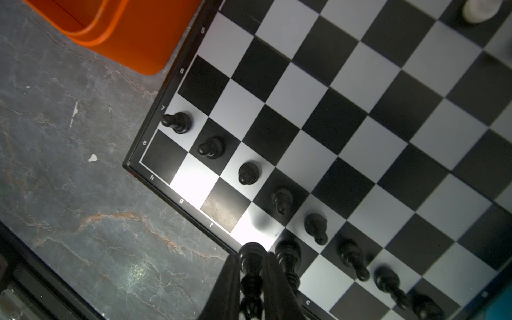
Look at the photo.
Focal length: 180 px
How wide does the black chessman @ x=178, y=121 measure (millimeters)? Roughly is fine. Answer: 14
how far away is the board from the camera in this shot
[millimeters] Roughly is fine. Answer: 121
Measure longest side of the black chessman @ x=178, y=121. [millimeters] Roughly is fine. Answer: 21
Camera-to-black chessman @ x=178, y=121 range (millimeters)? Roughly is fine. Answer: 132
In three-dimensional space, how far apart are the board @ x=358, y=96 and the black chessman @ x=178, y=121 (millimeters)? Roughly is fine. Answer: 127
